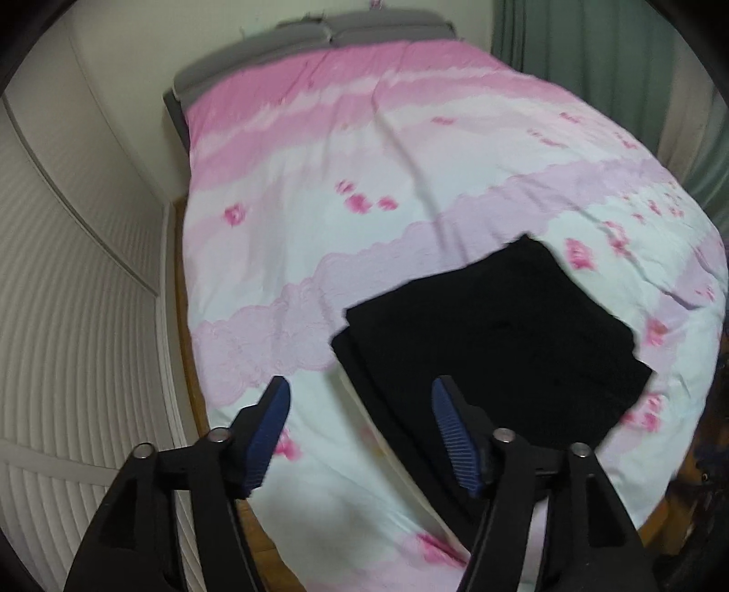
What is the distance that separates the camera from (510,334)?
0.25 meters

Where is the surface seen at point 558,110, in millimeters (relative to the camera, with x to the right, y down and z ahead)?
(715, -725, 628)

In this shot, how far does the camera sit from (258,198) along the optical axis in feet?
1.69

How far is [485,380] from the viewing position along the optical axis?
23.5 centimetres

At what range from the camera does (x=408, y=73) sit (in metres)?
0.80

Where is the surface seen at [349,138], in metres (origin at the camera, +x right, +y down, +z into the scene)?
(-0.028, -0.407, 0.576)

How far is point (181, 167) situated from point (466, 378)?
2.06 meters

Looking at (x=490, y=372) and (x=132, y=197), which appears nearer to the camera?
(x=490, y=372)

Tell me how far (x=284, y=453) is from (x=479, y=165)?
594mm

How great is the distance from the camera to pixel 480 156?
48.1 cm

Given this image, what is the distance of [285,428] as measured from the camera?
1.034 feet

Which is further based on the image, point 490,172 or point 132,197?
point 132,197

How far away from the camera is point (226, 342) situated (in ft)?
1.19

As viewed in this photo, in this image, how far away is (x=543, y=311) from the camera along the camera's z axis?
25.8cm

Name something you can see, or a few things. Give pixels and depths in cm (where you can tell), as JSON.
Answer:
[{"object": "pink flowery bed cover", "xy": [318, 192], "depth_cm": 46.7}, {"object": "grey headboard", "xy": [318, 31]}, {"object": "black folded cloth pants", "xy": [493, 338], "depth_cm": 25.1}]

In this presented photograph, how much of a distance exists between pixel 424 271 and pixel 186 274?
41.0cm

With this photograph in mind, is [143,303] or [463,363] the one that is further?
[143,303]

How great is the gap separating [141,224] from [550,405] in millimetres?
1772
